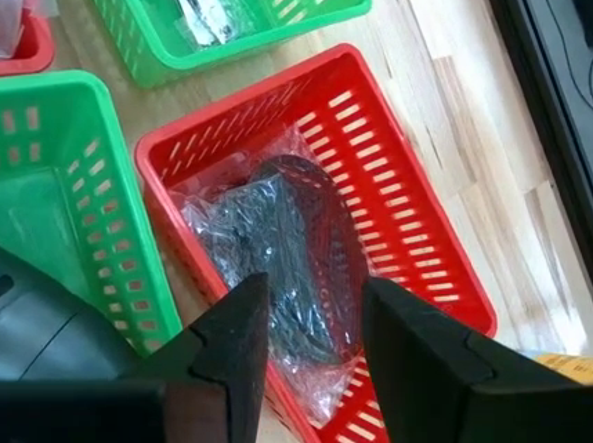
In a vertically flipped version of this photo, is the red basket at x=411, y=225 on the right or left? Right
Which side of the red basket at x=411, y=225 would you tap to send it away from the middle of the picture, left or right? Left
